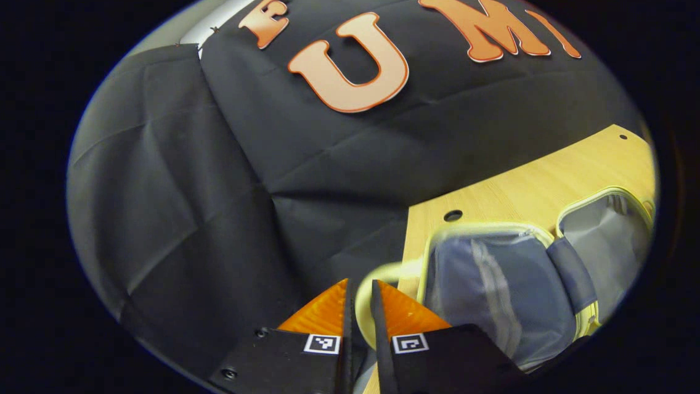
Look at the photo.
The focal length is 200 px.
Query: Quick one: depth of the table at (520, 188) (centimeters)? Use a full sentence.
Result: The camera is separated from the table at (520, 188) by 41.6 cm.
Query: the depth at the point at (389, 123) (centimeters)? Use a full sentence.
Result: Relative to the camera, the point at (389, 123) sits at a depth of 51.7 cm.
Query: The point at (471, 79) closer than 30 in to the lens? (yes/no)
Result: Yes.
